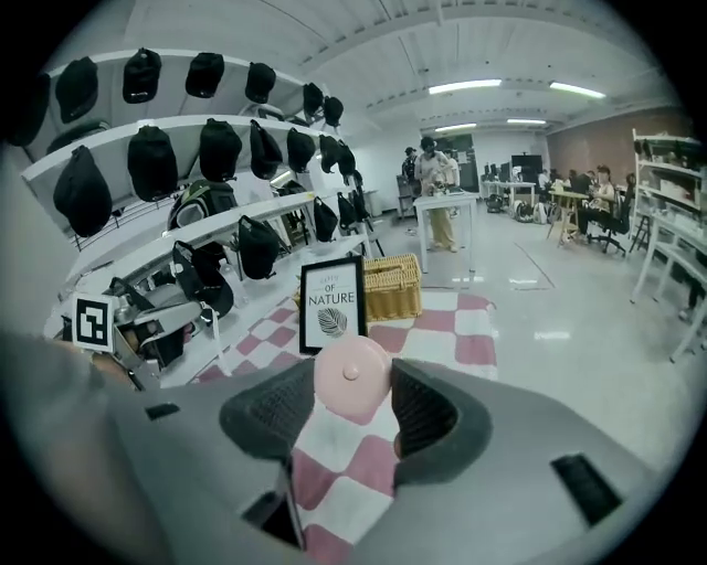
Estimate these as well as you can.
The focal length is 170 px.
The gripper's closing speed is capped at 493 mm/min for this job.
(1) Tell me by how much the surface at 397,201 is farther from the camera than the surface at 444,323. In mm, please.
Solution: 3942
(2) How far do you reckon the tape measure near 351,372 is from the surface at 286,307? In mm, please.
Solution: 493
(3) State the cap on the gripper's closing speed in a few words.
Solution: 493 mm/min
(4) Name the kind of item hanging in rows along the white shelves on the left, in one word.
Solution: Caps
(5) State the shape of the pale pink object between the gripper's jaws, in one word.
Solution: Round
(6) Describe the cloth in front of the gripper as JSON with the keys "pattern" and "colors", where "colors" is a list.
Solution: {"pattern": "checkered", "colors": ["pink", "white"]}
